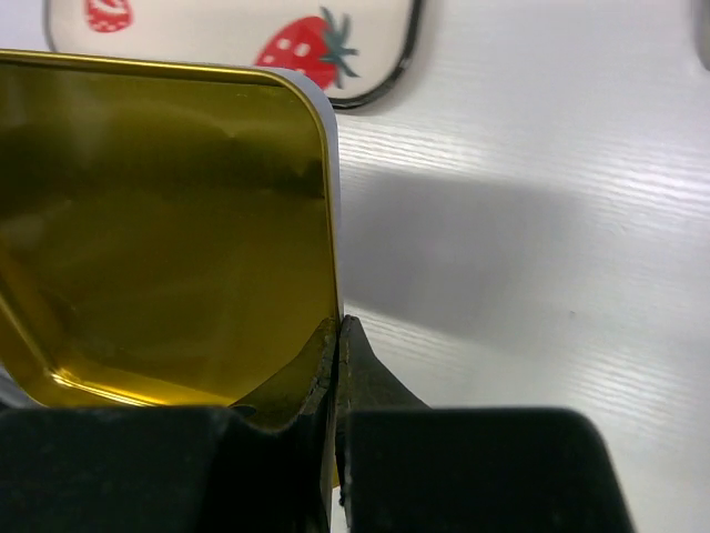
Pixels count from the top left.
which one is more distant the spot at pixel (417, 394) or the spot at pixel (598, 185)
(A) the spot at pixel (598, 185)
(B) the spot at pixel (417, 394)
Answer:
B
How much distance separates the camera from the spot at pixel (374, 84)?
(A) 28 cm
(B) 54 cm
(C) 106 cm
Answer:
A
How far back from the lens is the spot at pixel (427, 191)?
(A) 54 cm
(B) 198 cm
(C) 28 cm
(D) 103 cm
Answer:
C
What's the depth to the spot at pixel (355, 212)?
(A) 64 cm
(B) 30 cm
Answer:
B
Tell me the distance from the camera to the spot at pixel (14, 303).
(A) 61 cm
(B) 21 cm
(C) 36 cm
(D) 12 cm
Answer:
B
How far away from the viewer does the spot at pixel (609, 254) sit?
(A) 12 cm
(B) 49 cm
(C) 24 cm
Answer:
C
